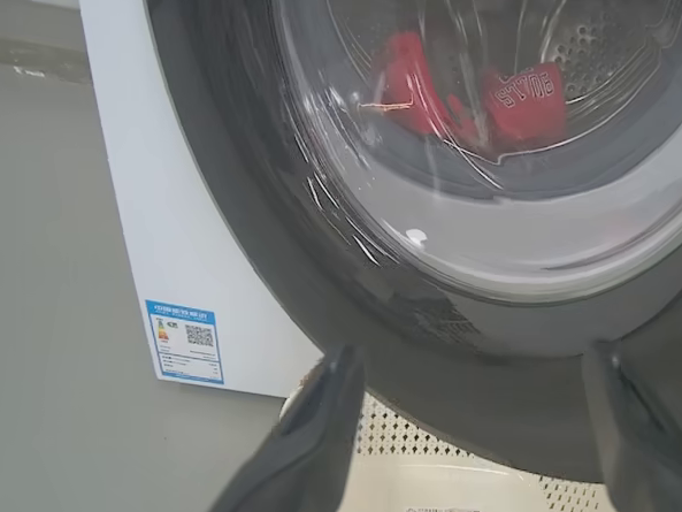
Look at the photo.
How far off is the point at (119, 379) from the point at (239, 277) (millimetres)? That's roughly 207 mm.
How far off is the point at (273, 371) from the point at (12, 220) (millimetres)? That's roughly 459 mm.
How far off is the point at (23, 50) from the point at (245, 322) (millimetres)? That's roughly 941 mm.
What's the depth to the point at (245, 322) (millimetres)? I'd estimate 586 mm.
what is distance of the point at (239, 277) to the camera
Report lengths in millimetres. Somewhere near 556 mm.
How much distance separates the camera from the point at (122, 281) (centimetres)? That's 77.4 cm.
